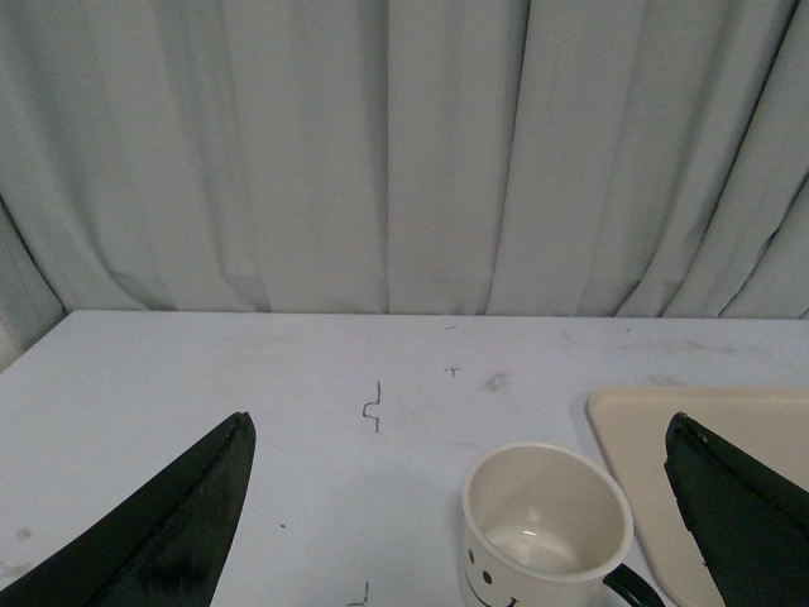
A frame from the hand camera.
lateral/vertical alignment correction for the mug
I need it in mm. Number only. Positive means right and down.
93, 249
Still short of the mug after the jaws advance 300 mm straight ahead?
No
